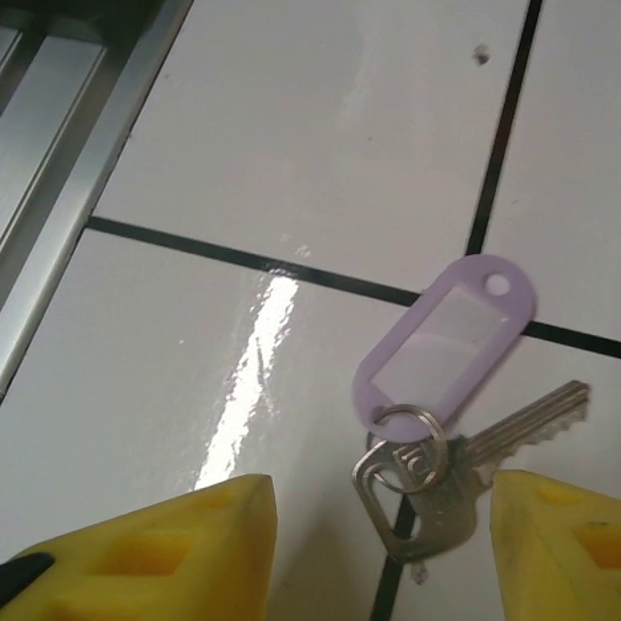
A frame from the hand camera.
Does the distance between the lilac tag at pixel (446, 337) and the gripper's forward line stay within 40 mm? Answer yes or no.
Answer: Yes
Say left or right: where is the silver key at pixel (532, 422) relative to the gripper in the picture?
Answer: Right
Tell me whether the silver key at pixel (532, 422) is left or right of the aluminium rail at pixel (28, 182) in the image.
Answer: Right
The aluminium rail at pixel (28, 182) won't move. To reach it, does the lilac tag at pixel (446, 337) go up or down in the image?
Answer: Up
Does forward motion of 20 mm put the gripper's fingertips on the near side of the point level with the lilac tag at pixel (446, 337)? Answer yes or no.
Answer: Yes
